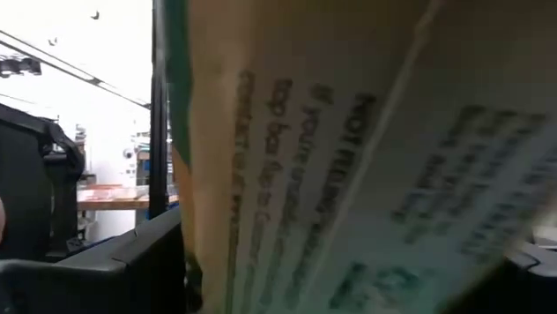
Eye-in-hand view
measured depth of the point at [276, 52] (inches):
1.8
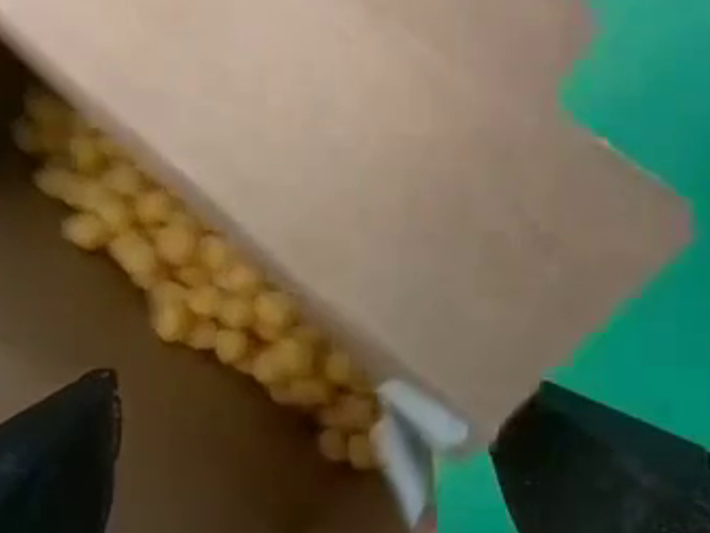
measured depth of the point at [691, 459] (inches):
3.1
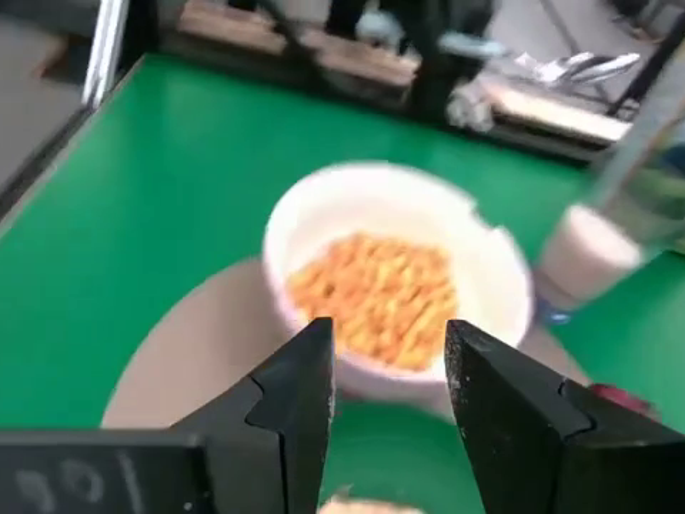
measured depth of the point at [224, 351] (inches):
13.5
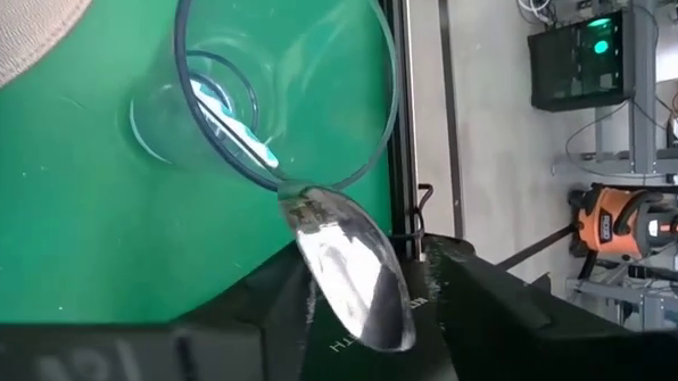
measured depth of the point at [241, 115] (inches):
10.4
